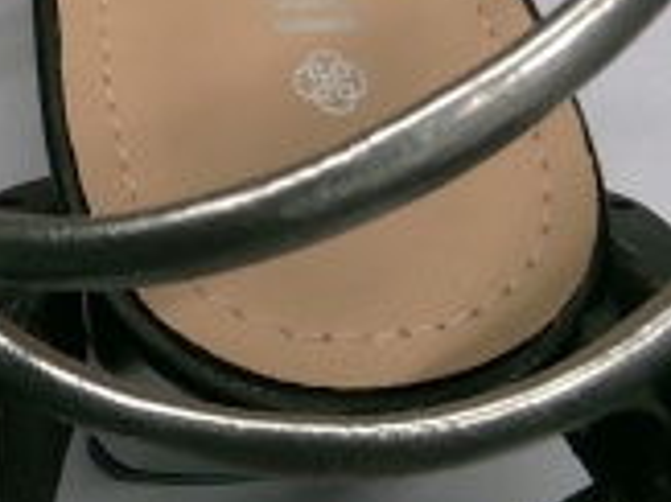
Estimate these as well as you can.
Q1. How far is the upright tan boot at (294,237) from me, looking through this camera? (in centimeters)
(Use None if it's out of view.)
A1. None

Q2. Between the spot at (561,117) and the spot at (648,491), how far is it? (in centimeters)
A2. 3.4 cm

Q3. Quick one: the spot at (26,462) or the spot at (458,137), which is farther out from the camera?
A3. the spot at (26,462)

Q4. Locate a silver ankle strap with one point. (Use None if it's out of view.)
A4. (347,174)

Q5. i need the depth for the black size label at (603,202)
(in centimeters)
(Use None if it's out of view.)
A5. None

